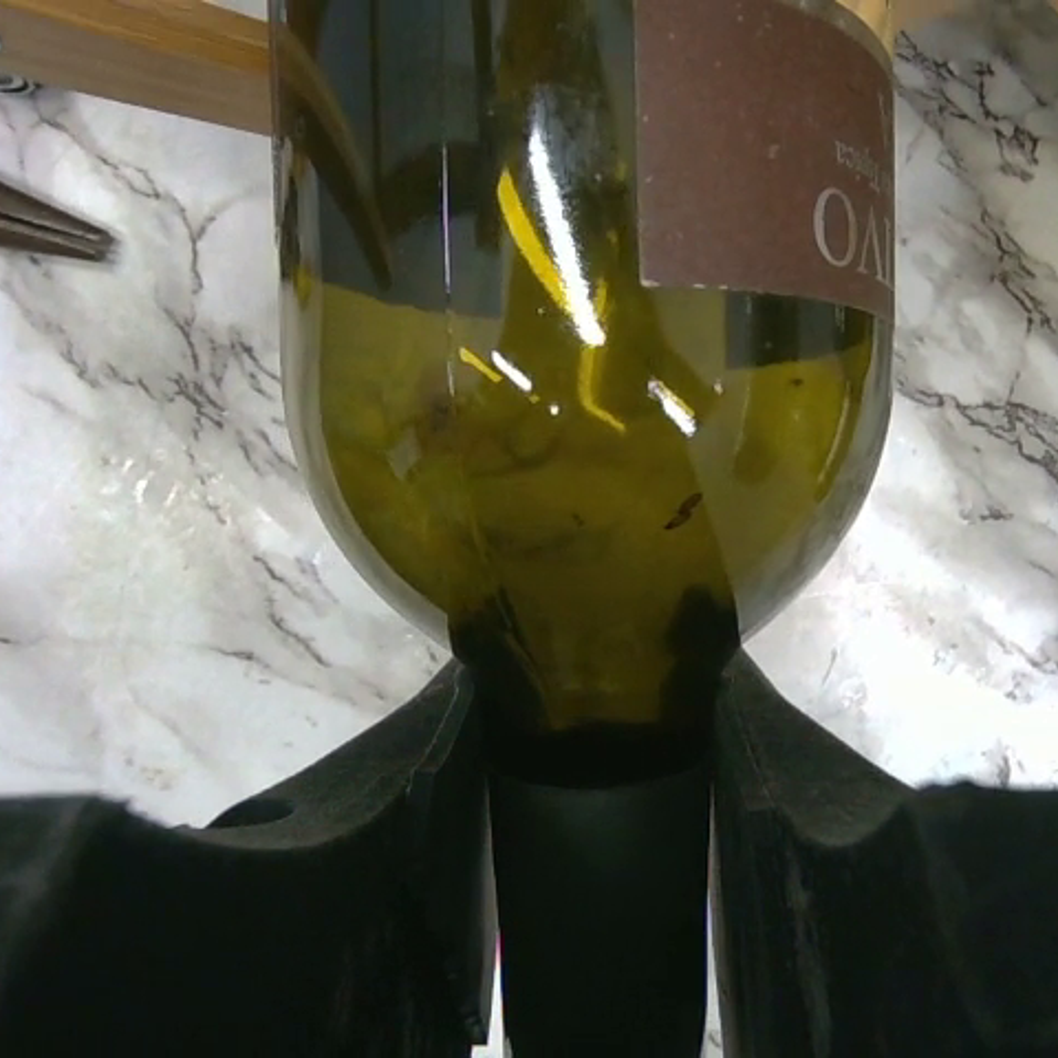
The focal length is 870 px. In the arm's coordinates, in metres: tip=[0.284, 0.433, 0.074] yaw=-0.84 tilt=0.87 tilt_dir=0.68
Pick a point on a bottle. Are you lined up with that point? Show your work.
Bottle: pixel (585, 230)
Spot straight below the gripper: (614, 648)
Offset right in the image ≈ -0.003 m
Offset up in the image ≈ 0.052 m
Image right, in the arm's axes = (cos(yaw), sin(yaw)) = (cos(-0.84), sin(-0.84)) = (0.667, -0.745)
Image up, in the arm's axes = (-sin(yaw), cos(yaw)) = (0.745, 0.667)
Move = offset right × image right + offset up × image up = -0.003 × (0.667, -0.745) + 0.052 × (0.745, 0.667) = (0.037, 0.037) m
Target = tip + move = (0.284, 0.433) + (0.037, 0.037) = (0.321, 0.470) m
Length of the move = √(0.037² + 0.037²) = 0.052 m
Lined up (within 0.02 m)? 0.052 ≥ 0.02, so no
